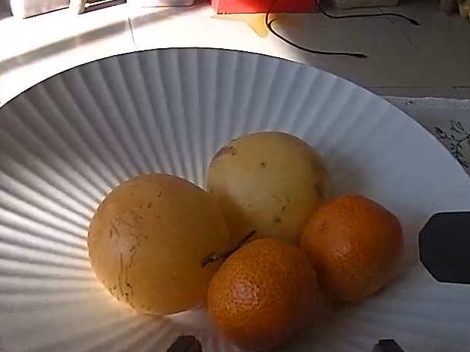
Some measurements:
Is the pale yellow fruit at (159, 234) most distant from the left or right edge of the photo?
Right
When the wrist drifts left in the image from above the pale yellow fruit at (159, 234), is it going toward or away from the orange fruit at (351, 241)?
Away from
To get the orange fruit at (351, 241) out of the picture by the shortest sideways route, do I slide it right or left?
Right
